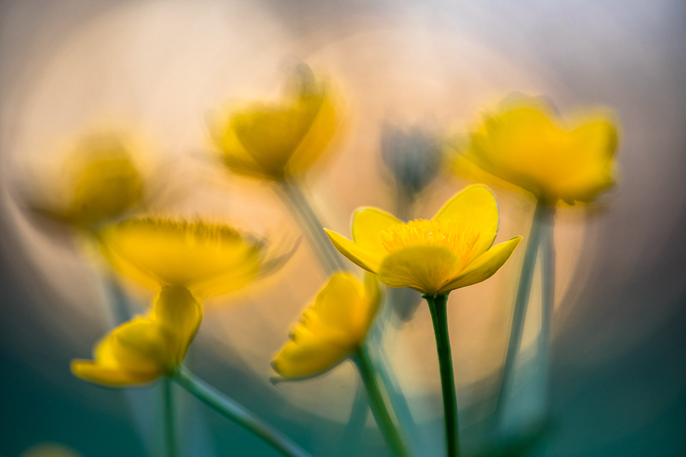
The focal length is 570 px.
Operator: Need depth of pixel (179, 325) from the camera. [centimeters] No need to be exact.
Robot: Somewhere near 10 cm.
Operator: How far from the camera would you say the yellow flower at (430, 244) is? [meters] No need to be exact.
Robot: The depth is 0.10 m.
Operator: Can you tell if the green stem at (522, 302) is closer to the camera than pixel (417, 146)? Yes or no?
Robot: yes
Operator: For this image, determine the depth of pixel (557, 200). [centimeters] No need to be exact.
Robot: Close to 13 cm.
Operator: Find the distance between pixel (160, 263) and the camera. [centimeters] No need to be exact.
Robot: I'd estimate 11 cm.
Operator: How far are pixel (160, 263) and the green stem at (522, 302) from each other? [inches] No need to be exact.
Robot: It comes to 3 in.
